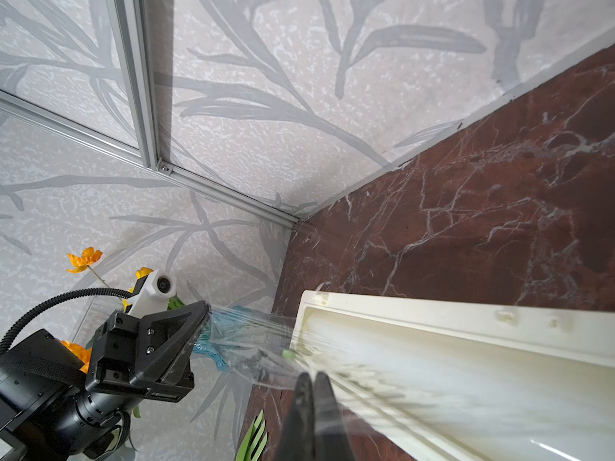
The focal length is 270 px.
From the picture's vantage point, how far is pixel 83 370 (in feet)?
1.038

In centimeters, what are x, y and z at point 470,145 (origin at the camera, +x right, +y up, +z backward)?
(18.3, 8.9, -30.0)

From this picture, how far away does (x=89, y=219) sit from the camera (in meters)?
0.616

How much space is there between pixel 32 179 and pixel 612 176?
2.951ft

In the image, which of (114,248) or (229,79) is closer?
(229,79)

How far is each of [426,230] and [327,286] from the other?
21.9 centimetres

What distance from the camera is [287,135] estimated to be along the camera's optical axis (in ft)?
1.565

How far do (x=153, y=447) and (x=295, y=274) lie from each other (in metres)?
0.464

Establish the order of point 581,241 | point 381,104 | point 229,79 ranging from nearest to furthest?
point 581,241, point 381,104, point 229,79

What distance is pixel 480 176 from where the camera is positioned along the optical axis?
27.5 cm

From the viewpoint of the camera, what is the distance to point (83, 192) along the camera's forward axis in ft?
2.039

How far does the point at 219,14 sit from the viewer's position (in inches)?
12.40

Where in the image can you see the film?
[251, 346]

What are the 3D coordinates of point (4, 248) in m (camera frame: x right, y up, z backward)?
(-0.609, -0.034, -0.551)

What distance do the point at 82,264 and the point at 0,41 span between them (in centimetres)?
36.0

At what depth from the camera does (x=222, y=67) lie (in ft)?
1.252

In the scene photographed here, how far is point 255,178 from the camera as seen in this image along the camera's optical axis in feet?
2.125

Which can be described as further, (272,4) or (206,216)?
(206,216)
